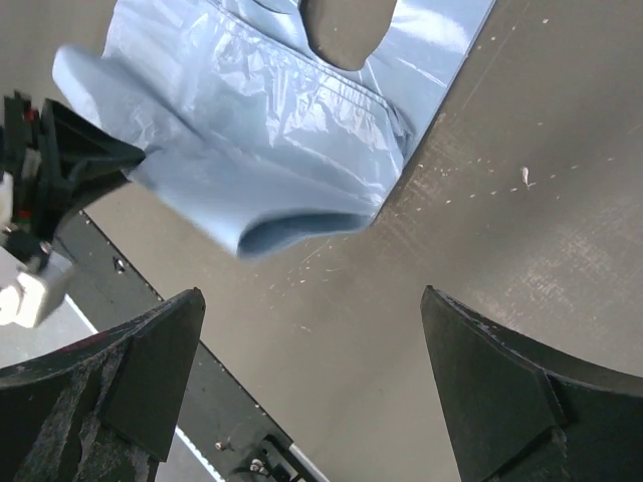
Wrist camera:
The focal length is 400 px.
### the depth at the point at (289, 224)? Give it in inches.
The point at (289, 224) appears at a camera distance of 10.8 inches.

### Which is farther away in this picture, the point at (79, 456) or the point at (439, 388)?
Comparing the point at (79, 456) with the point at (439, 388), the object at greater depth is the point at (439, 388).

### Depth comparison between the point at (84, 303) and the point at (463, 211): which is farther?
Ranking the point at (84, 303) and the point at (463, 211) by depth, the farther comes out as the point at (84, 303).

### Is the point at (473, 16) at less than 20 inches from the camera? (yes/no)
yes

